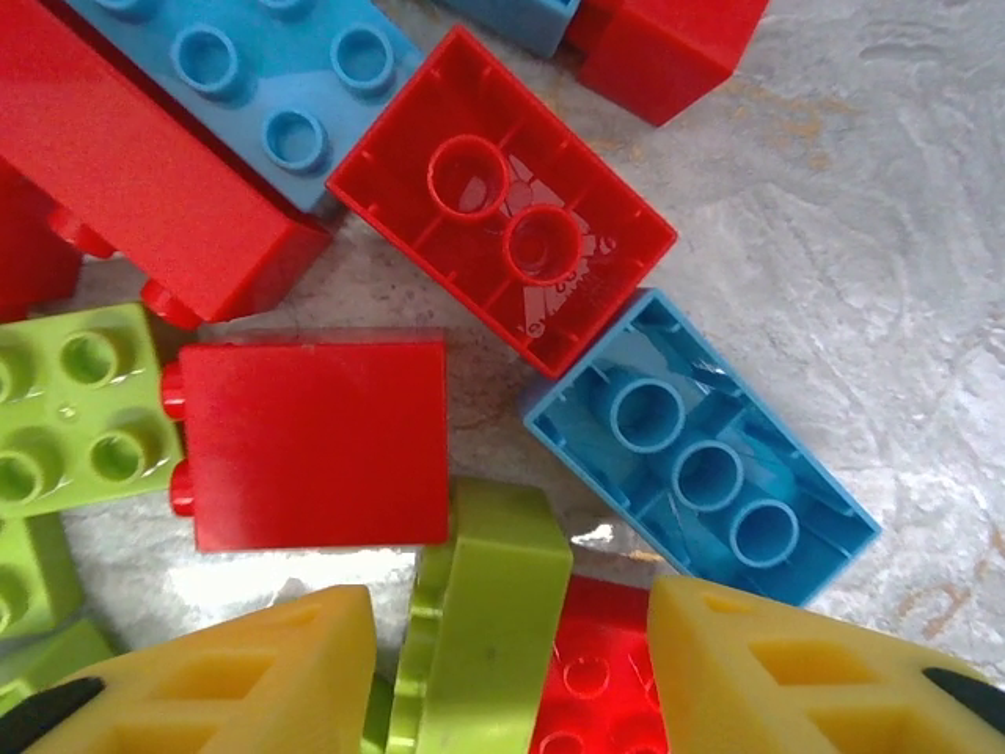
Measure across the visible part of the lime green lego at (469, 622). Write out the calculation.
Real size ≈ 2.5 cm
Opposite edges: (411, 610), (554, 640)
Size in the image = sqrt((554 - 411)^2 + (640 - 610)^2) = 146 px
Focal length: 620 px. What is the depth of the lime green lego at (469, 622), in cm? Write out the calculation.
Distance from the camera = focal length * real size / size in the image = 620 * 2.5 / 146 = 10.6 cm
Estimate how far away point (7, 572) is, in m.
0.111
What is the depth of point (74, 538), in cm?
12.1
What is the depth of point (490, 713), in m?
0.101
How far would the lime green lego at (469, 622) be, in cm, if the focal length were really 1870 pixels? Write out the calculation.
Distance from the camera = focal length * real size / size in the image = 1870 * 2.5 / 146 = 32.0 cm
